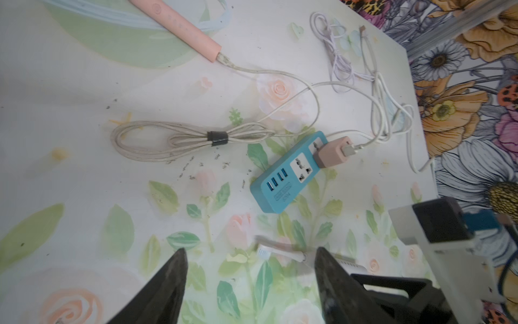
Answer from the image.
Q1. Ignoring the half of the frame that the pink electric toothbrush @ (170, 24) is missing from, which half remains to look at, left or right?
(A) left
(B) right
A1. (A) left

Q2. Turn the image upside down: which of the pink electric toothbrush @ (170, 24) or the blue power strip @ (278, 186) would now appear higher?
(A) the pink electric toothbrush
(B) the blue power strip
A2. (B) the blue power strip

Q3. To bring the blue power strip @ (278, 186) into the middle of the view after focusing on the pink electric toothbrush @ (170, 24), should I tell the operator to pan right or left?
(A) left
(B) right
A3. (B) right

